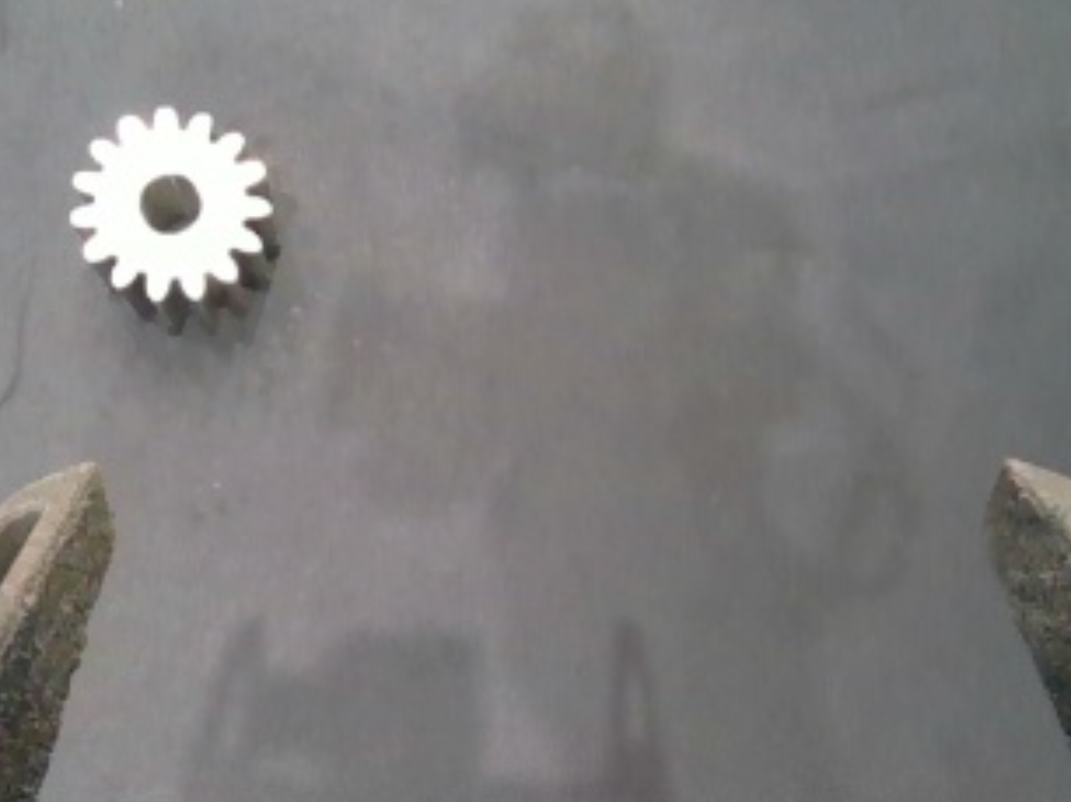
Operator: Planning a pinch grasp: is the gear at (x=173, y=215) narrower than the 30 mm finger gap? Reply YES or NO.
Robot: NO
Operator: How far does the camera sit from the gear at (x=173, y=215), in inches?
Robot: 12.0 in
